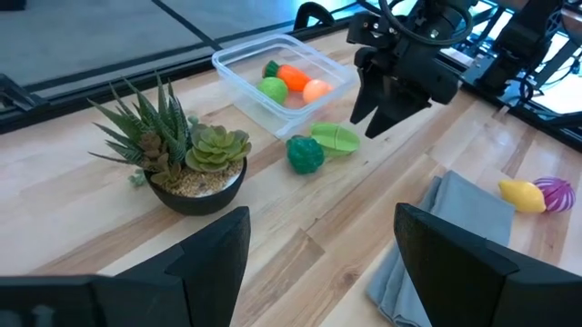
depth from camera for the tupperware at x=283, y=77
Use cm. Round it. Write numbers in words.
Forty-nine centimetres
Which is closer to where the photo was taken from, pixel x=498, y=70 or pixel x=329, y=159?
Pixel x=329, y=159
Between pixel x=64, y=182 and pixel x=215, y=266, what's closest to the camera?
Pixel x=215, y=266
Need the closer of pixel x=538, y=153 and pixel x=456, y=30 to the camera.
Pixel x=456, y=30
